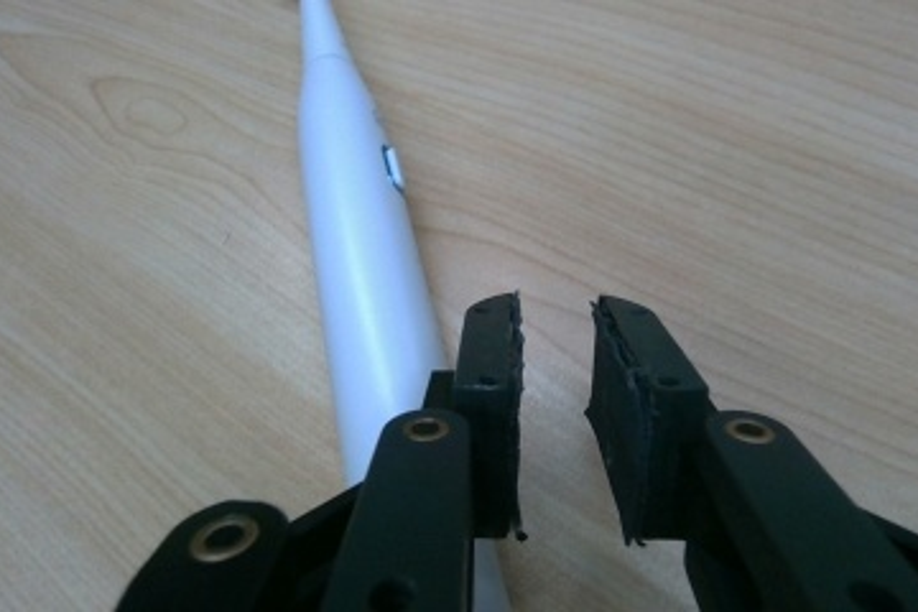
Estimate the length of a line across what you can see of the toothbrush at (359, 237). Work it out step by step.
Actual size ≈ 2.4 cm
Endpoints: (313, 244), (409, 230)
Size in the image = √((409 − 313)² + (244 − 230)²) = 97 px
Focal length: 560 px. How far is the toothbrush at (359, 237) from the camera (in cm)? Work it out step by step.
Distance = focal length × actual size / size in the image = 560 × 2.4 / 97 = 13.9 cm
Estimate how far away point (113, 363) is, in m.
0.141
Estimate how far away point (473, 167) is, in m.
0.159
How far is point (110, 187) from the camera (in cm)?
16.7
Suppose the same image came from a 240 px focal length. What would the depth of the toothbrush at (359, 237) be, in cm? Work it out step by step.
Distance = focal length × actual size / size in the image = 240 × 2.4 / 97 = 5.9 cm
